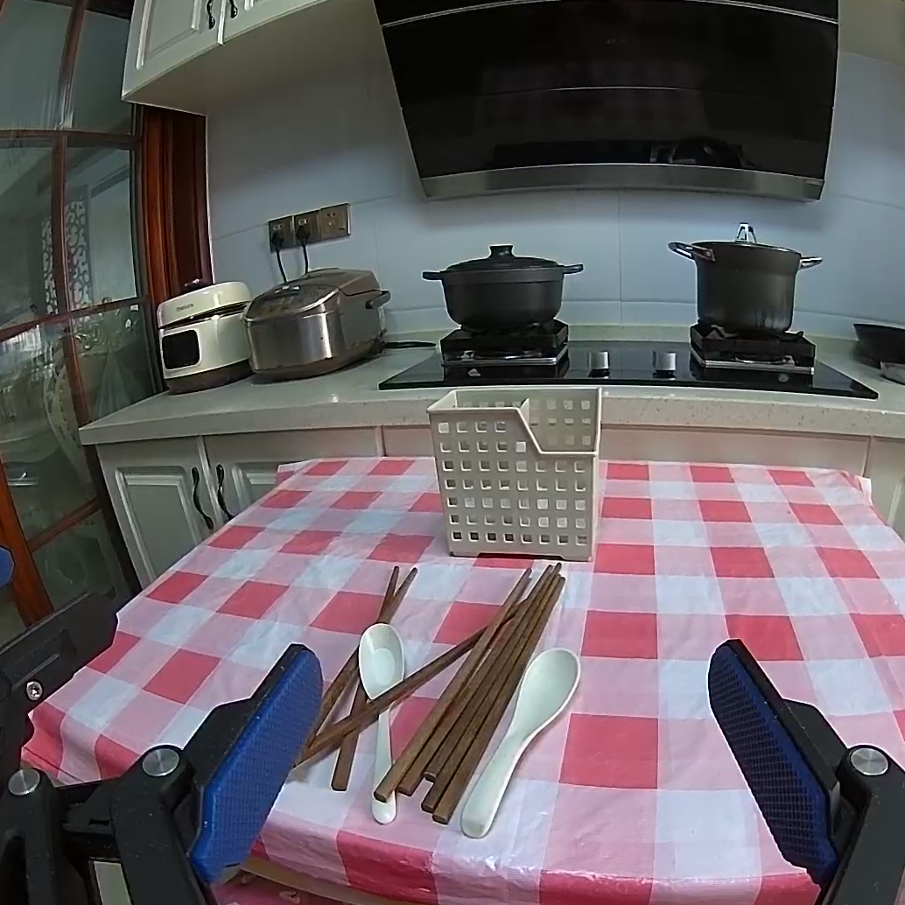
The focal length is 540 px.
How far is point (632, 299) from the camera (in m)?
1.185
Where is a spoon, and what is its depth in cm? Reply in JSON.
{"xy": [527, 733], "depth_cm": 30.1}
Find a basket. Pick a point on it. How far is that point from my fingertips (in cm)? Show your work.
Where the fingertips would meet: pixel (520, 658), depth ≈ 12.9 cm
Basket: pixel (517, 474), depth ≈ 47.1 cm
Ahead = object depth - fingertip depth = 47.1 - 12.9 = 34.2 cm
Right of the fingertips ≈ 0.0 cm
Down from the fingertips ≈ -6.7 cm
Straight-line distance = sqrt(ahead^2 + right^2 + down^2) = sqrt(34.2^2 + 0.0^2 + (-6.7)^2) = 34.9 cm
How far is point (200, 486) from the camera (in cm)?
91.6
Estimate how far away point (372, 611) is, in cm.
44.4
